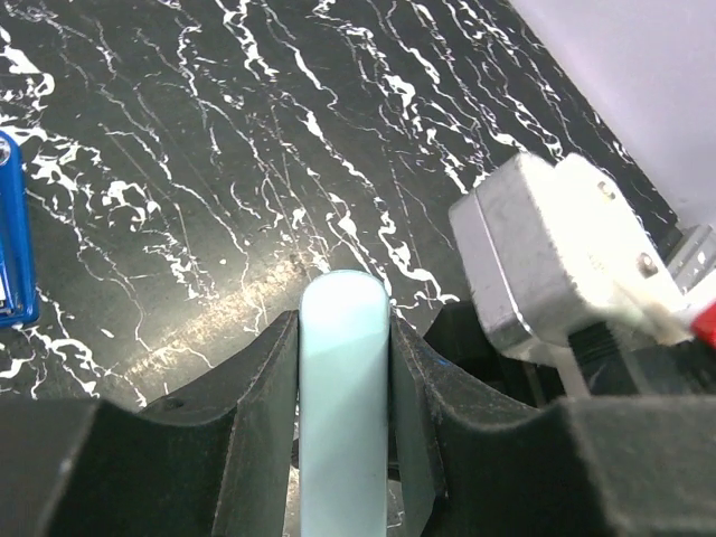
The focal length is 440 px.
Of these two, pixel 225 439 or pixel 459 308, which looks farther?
pixel 459 308

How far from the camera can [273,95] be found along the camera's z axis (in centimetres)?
43.3

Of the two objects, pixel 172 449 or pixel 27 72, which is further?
pixel 27 72

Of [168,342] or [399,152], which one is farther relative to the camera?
[399,152]

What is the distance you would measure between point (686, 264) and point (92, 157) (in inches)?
27.39

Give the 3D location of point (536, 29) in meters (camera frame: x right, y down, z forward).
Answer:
(0.263, -0.341, 0.610)

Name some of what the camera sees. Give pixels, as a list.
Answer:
- dark-blue stapler (12, 235)

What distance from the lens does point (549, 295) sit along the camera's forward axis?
0.08m

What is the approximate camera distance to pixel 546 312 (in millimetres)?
84

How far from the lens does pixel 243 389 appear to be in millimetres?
82

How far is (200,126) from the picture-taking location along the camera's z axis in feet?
1.30

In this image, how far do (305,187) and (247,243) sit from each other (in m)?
0.08

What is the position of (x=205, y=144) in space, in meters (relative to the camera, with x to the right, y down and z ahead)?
(-0.131, -0.115, 0.394)

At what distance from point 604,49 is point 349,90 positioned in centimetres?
37.4

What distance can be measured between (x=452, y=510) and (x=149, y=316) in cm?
32.1

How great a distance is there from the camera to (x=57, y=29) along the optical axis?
377 mm

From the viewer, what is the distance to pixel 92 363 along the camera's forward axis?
0.32m

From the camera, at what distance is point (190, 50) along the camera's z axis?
1.362 ft
